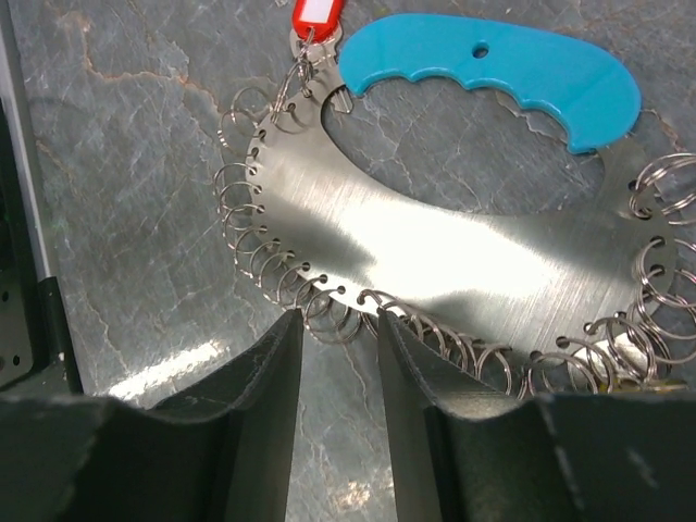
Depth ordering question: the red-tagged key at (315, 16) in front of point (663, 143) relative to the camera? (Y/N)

N

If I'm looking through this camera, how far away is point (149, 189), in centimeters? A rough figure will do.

Estimated at 23 cm.

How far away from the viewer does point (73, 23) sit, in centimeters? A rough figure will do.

Point (73, 23) sits about 27 cm away.

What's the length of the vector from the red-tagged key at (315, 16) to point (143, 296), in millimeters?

Close to 163 mm.

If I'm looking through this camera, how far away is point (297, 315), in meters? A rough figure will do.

Looks like 0.14 m.

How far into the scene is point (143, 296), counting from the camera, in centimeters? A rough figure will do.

Depth: 22 cm.

